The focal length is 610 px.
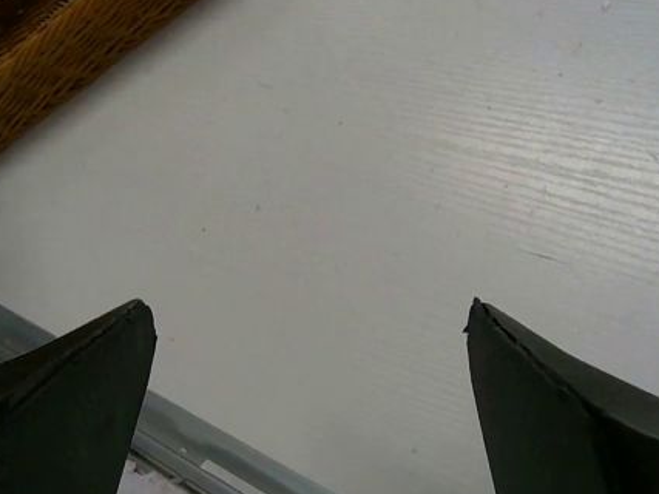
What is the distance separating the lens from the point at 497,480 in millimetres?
122

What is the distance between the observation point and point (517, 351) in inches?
4.29

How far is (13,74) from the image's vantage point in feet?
1.344

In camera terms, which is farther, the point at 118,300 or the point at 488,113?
the point at 118,300

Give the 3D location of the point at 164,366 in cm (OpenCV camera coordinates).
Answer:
(-10.6, 7.7, 38.9)

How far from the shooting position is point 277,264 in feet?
1.187

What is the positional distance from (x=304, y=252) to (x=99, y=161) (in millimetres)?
188

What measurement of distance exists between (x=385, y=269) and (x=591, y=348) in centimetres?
11.1

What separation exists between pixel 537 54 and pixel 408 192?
0.318 feet

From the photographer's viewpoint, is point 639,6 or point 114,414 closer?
point 114,414

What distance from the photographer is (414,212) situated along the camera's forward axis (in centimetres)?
32.7

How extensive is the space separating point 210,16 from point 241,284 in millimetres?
188

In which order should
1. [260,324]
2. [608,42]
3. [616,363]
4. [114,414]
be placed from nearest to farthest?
[114,414] < [616,363] < [608,42] < [260,324]

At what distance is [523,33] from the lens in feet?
1.031

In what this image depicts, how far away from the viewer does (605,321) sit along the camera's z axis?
0.278m

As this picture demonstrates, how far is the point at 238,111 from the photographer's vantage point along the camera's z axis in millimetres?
391

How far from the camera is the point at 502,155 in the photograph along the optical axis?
31.0cm

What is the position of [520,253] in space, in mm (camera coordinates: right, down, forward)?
(95, 3, 300)

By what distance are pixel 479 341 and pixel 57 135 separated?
422 mm

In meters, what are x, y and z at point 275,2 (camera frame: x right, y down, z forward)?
(-0.035, -0.158, 0.390)

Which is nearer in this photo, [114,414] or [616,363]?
[114,414]

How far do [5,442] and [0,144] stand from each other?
1.532ft

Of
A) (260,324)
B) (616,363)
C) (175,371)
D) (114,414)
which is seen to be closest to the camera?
(114,414)
